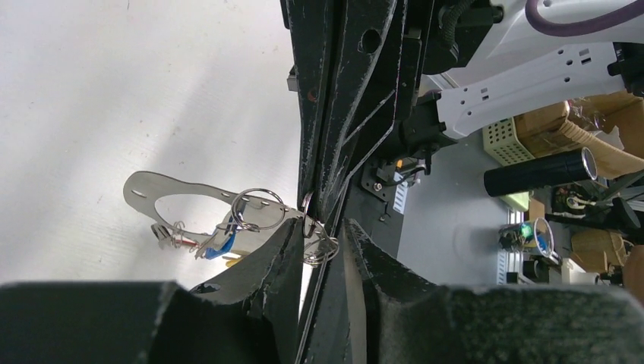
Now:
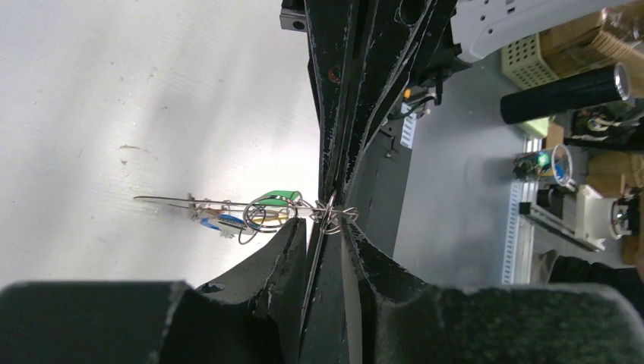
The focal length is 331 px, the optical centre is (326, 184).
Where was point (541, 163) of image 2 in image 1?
[525, 234]
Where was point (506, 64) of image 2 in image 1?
[488, 143]
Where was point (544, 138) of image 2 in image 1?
[525, 211]
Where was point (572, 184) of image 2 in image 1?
[555, 257]
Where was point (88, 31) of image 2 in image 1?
[124, 93]
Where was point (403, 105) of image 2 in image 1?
[396, 173]
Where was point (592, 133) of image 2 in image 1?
[571, 210]
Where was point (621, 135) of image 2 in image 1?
[598, 214]
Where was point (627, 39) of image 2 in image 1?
[590, 128]
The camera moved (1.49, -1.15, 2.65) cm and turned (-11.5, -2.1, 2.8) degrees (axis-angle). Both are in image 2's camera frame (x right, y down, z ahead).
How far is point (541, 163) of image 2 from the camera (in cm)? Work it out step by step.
In image 1: (525, 234)
Lens distortion: small
Without the rotation = (525, 234) rotated by (11.5, 2.1, -2.8) degrees = (541, 157)
Shift in y = 157 - 163 = -6 px, too small to triangulate
Estimated depth ≈ 71.3 cm
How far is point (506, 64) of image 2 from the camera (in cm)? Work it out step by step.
In image 1: (488, 143)
Lens distortion: small
Without the rotation = (488, 143) rotated by (11.5, 2.1, -2.8) degrees = (508, 62)
Shift in x = 508 - 506 = 2 px, too small to triangulate
Estimated depth ≈ 75.0 cm
